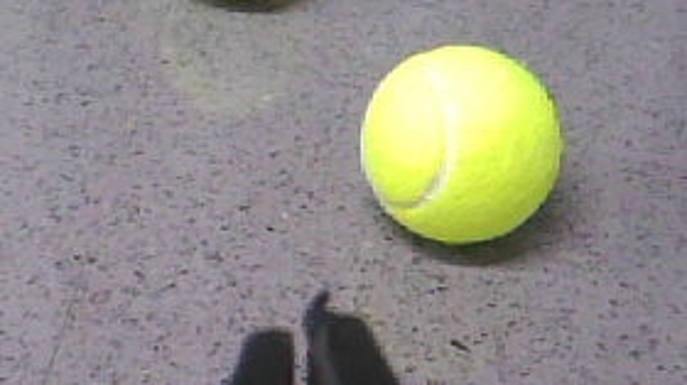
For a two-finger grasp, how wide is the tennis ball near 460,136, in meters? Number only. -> 0.065
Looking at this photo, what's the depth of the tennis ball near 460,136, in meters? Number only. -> 0.378
